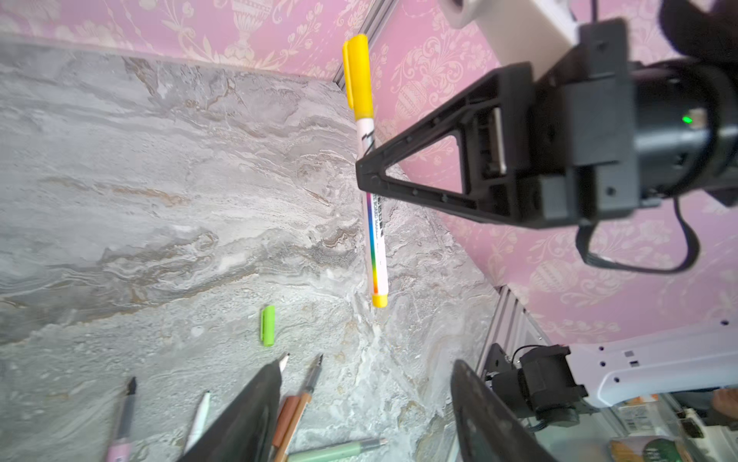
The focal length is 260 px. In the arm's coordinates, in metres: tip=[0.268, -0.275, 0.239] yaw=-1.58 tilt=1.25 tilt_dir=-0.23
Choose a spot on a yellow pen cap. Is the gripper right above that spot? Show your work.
Yellow pen cap: pixel (359, 79)
Where the gripper would land: (225, 434)
Error right in the picture ≈ -0.027 m, ignoring height (the point only appears right of the landing spot because of the viewpoint)
Error up in the picture ≈ 0.126 m
Picture right, in the arm's axes = (cos(yaw), sin(yaw)) = (cos(-1.58), sin(-1.58)) = (-0.009, -1.000)
Picture up, in the arm's axes = (-sin(yaw), cos(yaw)) = (1.000, -0.009)
Move = error right × picture right + error up × picture up = -0.027 × (-0.009, -1.000) + 0.126 × (1.000, -0.009) = (0.126, 0.026) m
Goal = tip + move = (0.268, -0.275) + (0.126, 0.026) = (0.394, -0.249) m
Distance to move = √(0.126² + 0.026²) = 0.129 m
Lined up (within 0.02 m)? 0.129 ≥ 0.02, so no
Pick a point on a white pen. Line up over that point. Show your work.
White pen: pixel (201, 416)
Where the gripper would land: (225, 434)
Error right in the picture ≈ -0.024 m
Error up in the picture ≈ 0.012 m
Picture right, in the arm's axes = (cos(yaw), sin(yaw)) = (cos(-1.58), sin(-1.58)) = (-0.009, -1.000)
Picture up, in the arm's axes = (-sin(yaw), cos(yaw)) = (1.000, -0.009)
Move = error right × picture right + error up × picture up = -0.024 × (-0.009, -1.000) + 0.012 × (1.000, -0.009) = (0.012, 0.024) m
Goal = tip + move = (0.268, -0.275) + (0.012, 0.024) = (0.280, -0.251) m
Distance to move = √(0.012² + 0.024²) = 0.027 m
Lined up to begin with (within 0.02 m)? 0.027 ≥ 0.02, so no
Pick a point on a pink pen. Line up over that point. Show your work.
Pink pen: pixel (121, 443)
Where the gripper would land: (225, 434)
Error right in the picture ≈ -0.073 m
Error up in the picture ≈ -0.008 m
Picture right, in the arm's axes = (cos(yaw), sin(yaw)) = (cos(-1.58), sin(-1.58)) = (-0.009, -1.000)
Picture up, in the arm's axes = (-sin(yaw), cos(yaw)) = (1.000, -0.009)
Move = error right × picture right + error up × picture up = -0.073 × (-0.009, -1.000) + (-0.008) × (1.000, -0.009) = (-0.007, 0.073) m
Goal = tip + move = (0.268, -0.275) + (-0.007, 0.073) = (0.261, -0.202) m
Distance to move = √((-0.007)² + 0.073²) = 0.073 m
Lined up to begin with (within 0.02 m)? 0.073 ≥ 0.02, so no
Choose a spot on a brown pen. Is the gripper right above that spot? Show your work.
Brown pen: pixel (306, 397)
Where the gripper would land: (225, 434)
Error right in the picture ≈ 0.069 m
Error up in the picture ≈ 0.032 m
Picture right, in the arm's axes = (cos(yaw), sin(yaw)) = (cos(-1.58), sin(-1.58)) = (-0.009, -1.000)
Picture up, in the arm's axes = (-sin(yaw), cos(yaw)) = (1.000, -0.009)
Move = error right × picture right + error up × picture up = 0.069 × (-0.009, -1.000) + 0.032 × (1.000, -0.009) = (0.031, -0.069) m
Goal = tip + move = (0.268, -0.275) + (0.031, -0.069) = (0.299, -0.344) m
Distance to move = √(0.031² + (-0.069)²) = 0.076 m
Lined up (within 0.02 m)? 0.076 ≥ 0.02, so no
